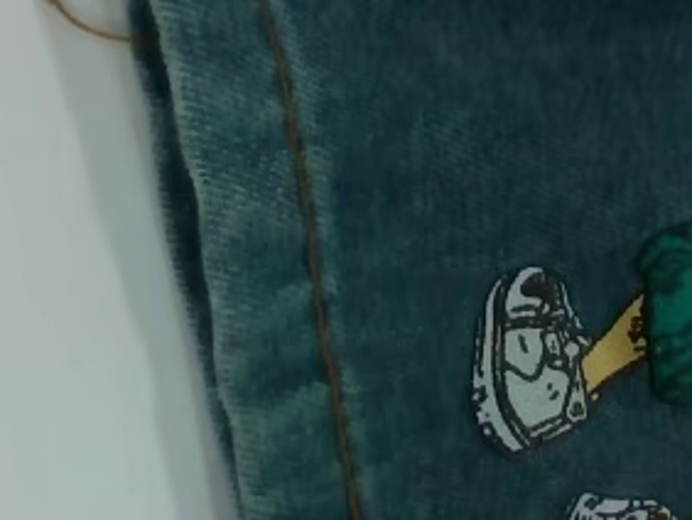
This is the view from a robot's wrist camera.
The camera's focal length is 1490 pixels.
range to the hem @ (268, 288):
179 millimetres
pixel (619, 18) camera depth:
211 millimetres
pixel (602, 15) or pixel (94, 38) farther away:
pixel (602, 15)
